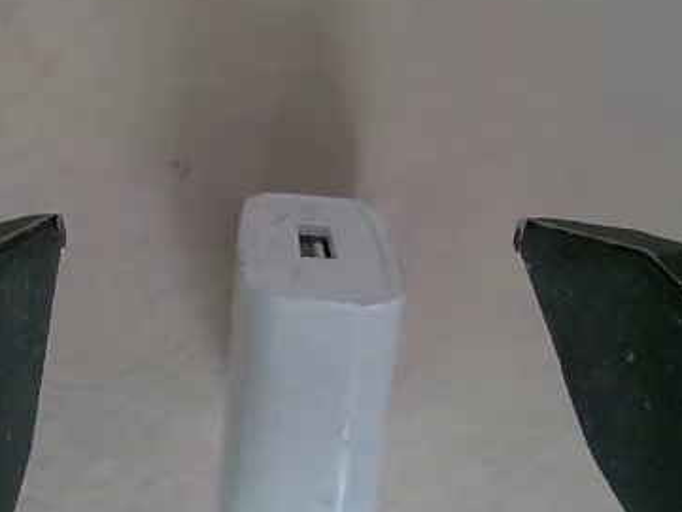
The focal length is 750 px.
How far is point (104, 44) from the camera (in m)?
0.139
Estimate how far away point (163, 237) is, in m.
0.152
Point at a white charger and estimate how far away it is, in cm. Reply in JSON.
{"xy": [310, 375], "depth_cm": 11.0}
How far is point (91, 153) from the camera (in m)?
0.147
